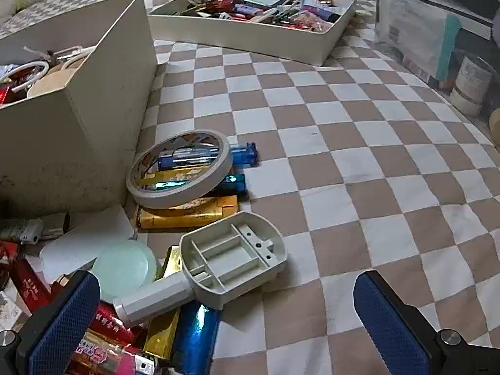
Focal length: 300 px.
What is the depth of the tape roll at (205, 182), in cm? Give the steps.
True size ≈ 8.3 cm
Edge pixels: (128, 191), (230, 147)
Size in pixels = sqrt((230 - 128)^2 + (191 - 147)^2) = 111 px
Distance from the camera = focal length * true size / size in pixels = 300 * 8.3 / 111 = 22.4 cm
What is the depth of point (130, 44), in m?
0.269
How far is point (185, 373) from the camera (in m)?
0.143
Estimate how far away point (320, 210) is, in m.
0.213
